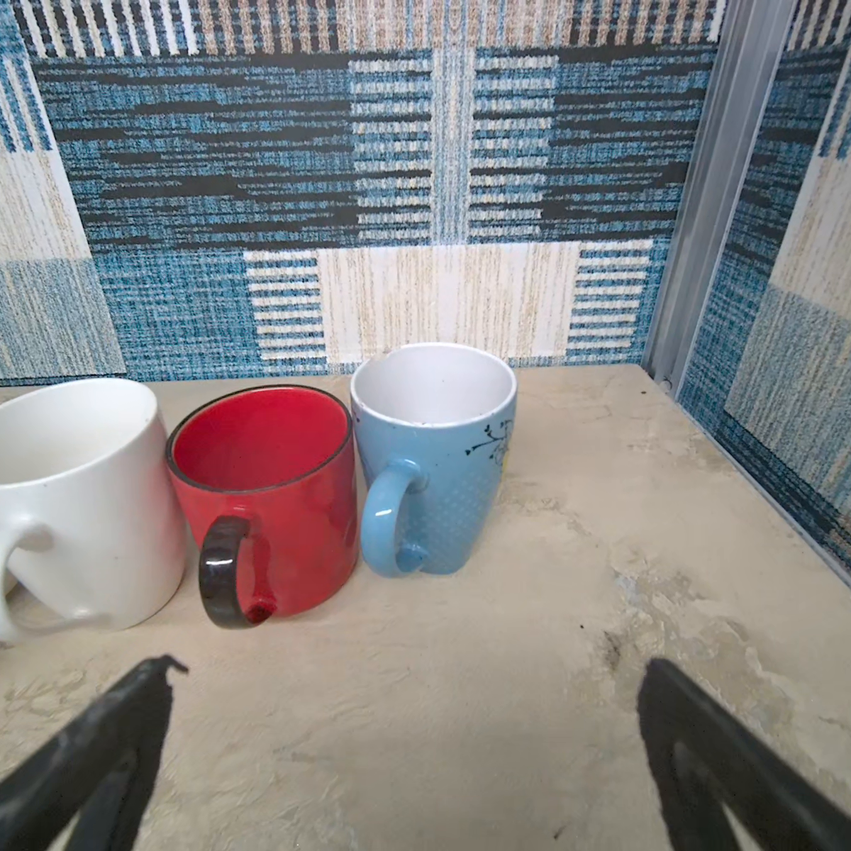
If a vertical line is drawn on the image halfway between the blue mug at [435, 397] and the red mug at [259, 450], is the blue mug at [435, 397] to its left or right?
Right.

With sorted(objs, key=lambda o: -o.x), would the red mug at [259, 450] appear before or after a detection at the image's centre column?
After.

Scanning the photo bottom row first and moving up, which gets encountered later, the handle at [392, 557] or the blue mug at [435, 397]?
The blue mug.

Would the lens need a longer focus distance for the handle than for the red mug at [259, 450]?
No.

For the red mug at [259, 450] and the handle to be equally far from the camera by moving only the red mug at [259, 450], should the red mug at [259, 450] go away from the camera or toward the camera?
Toward the camera.

